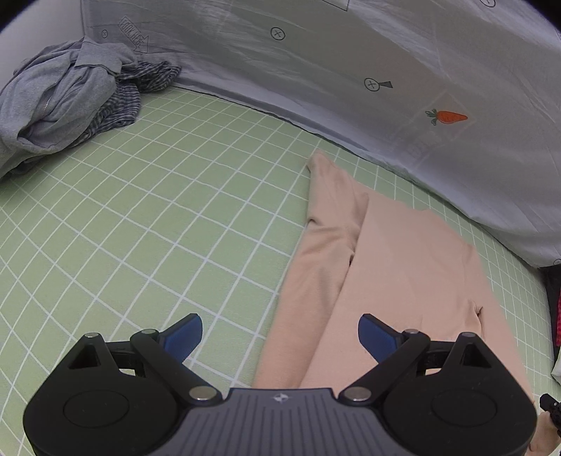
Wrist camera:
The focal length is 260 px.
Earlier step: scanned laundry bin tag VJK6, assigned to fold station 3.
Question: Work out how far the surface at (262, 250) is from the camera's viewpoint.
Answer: The picture puts the surface at (262, 250) at a depth of 28.2 centimetres.

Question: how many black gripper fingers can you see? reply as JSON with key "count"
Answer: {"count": 2}

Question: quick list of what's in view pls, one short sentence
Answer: A peach garment on a green checked surface, a bunched grey cloth, a pale printed fabric and the black gripper.

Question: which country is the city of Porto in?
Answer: Porto is in Portugal.

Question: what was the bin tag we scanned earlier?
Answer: VJK6

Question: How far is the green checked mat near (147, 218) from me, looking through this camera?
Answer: Along the camera's viewing axis, the green checked mat near (147, 218) is 27.2 centimetres out.

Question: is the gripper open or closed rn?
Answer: Open

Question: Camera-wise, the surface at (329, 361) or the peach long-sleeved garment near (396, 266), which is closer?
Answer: Comparing how far the surface at (329, 361) and the peach long-sleeved garment near (396, 266) are from the camera, the nearer is the surface at (329, 361).

